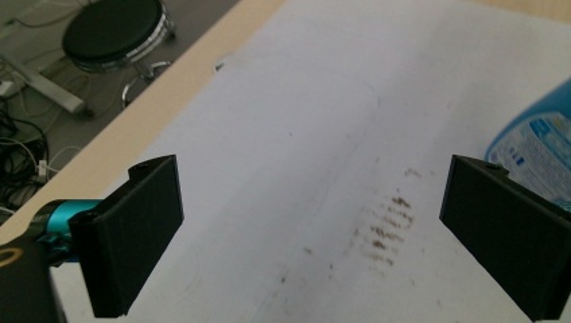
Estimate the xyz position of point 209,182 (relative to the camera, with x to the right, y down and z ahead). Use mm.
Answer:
(-77, 22, 297)

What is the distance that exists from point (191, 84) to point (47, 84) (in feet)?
4.613

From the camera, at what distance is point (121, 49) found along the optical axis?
0.776m

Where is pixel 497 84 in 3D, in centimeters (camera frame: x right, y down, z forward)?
(23.1, -8.4, 31.6)

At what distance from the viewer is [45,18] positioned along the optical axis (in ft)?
5.617

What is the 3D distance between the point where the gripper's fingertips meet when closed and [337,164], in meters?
0.181

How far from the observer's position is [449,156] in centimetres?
28.1

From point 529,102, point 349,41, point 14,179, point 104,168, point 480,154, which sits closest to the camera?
point 480,154

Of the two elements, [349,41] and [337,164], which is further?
[349,41]

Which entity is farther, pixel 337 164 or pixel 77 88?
pixel 77 88

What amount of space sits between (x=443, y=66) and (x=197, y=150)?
0.296 meters

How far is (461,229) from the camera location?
92 mm

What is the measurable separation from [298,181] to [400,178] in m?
0.097

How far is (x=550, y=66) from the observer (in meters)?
0.320

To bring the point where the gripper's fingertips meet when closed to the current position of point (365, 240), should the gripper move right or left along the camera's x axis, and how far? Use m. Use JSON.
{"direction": "right", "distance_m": 0.059}

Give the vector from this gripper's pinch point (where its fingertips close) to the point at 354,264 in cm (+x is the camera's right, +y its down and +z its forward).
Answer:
(4.8, 7.8, 12.9)

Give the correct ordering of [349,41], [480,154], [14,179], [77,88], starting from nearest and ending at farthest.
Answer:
[480,154] → [349,41] → [14,179] → [77,88]

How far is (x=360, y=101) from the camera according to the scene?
326 millimetres

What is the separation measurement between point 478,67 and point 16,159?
1.672m

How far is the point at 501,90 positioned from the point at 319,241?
0.840 feet

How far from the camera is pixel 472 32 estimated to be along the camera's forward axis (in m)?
0.359

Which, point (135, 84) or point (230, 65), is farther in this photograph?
point (135, 84)

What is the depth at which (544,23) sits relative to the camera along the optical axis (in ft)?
1.154

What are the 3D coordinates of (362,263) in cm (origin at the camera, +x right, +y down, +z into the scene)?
(6.4, 8.5, 24.2)

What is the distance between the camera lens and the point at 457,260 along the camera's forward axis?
0.235 metres

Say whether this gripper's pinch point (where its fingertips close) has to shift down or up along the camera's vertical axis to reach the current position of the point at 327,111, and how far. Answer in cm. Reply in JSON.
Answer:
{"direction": "up", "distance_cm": 6.3}

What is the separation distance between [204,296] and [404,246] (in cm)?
17.3
